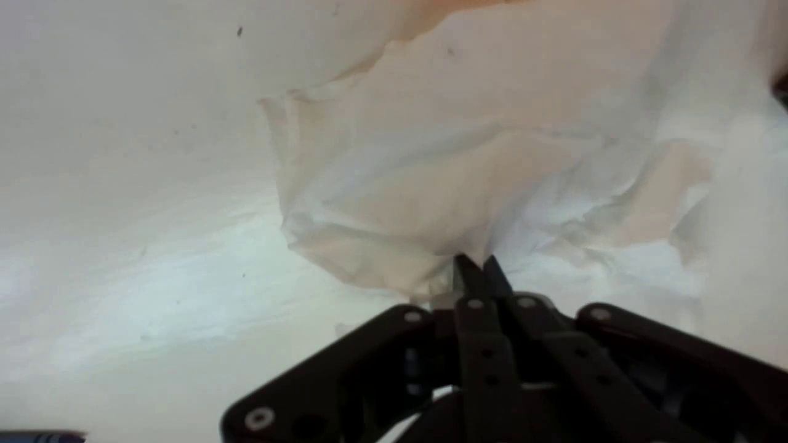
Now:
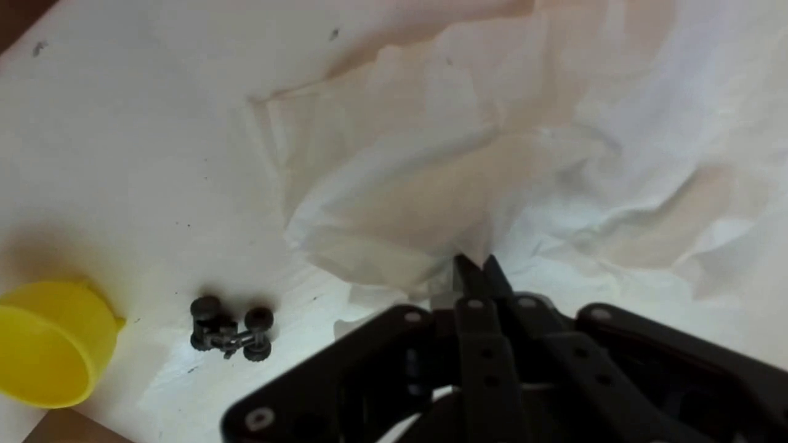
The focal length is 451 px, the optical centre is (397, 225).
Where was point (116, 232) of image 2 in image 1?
out of view
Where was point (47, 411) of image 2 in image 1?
out of view
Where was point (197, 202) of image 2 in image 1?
out of view
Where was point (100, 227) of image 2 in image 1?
out of view
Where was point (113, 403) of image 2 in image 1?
out of view
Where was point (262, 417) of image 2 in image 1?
on the gripper
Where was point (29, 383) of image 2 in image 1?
out of view
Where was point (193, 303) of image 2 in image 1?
out of view
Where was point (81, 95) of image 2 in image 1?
out of view
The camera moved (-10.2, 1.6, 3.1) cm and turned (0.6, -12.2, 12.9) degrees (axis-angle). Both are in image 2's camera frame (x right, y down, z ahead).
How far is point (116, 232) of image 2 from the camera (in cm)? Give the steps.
Same point in image 1: out of view, so can't triangulate
Estimated depth ~ 20.8 cm
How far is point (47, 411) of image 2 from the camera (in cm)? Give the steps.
Same point in image 1: out of view, so can't triangulate
Estimated depth ~ 27.1 cm
